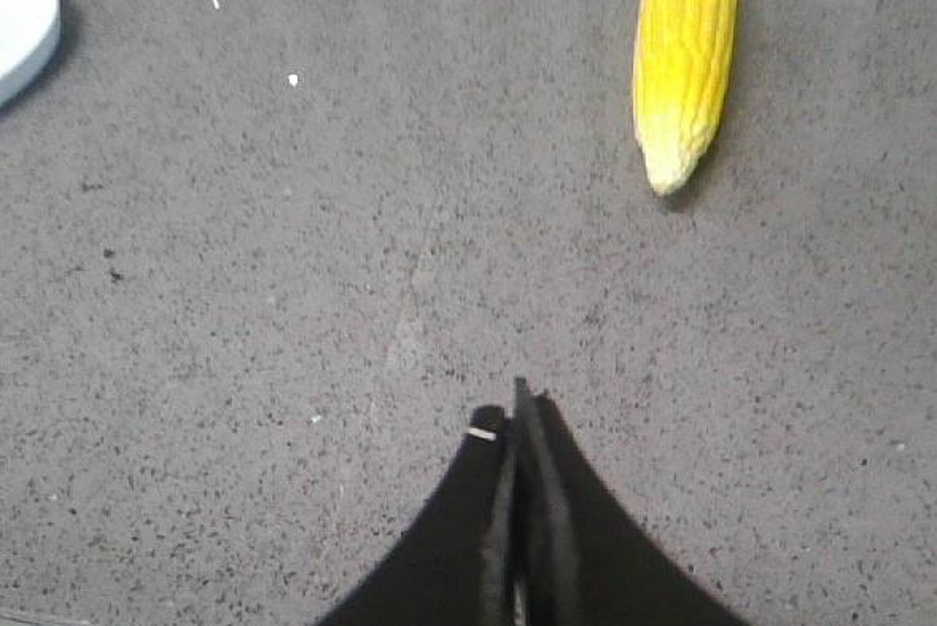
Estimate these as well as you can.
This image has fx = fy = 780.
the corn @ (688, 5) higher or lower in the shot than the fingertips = higher
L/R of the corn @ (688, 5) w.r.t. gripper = right
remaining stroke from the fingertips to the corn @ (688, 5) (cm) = 32
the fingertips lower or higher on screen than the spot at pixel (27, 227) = lower
